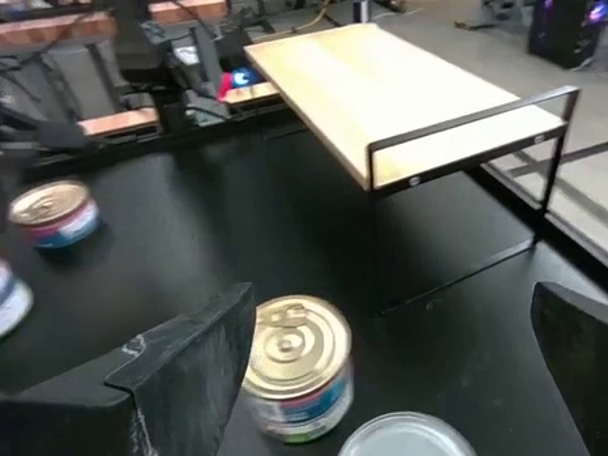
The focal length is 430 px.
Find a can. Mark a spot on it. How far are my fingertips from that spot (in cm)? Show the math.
Where the fingertips would meet: pixel (405, 305), depth ≈ 10.9 cm
Can: pixel (296, 380), depth ≈ 28.0 cm
Ahead = object depth - fingertip depth = 28.0 - 10.9 = 17.1 cm
Right of the fingertips ≈ -5.5 cm
Down from the fingertips ≈ 7.9 cm
Total distance = √(ahead² + right² + down²) = √(17.1² + (-5.5)² + 7.9²) = 19.6 cm
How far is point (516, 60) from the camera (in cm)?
305.4
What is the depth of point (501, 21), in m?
3.59
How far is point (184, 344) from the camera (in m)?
0.07
